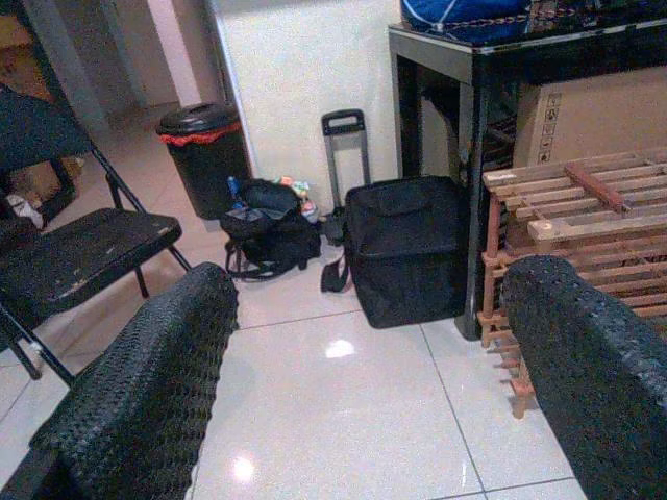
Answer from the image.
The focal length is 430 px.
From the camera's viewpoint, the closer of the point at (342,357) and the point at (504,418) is the point at (504,418).
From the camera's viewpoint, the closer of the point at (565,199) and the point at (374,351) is the point at (565,199).
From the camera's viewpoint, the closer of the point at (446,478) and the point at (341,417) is the point at (446,478).
